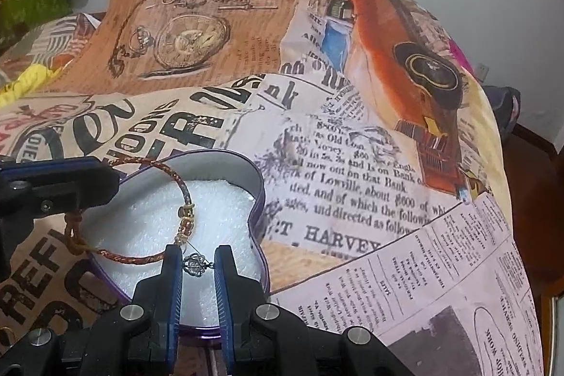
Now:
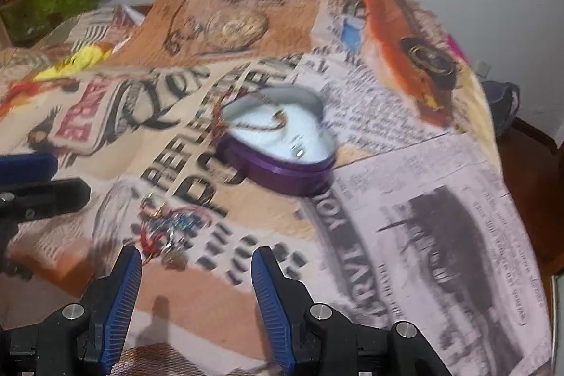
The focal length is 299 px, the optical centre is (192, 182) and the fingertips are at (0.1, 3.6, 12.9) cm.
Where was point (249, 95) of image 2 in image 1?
[154, 167]
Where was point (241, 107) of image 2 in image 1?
[139, 187]
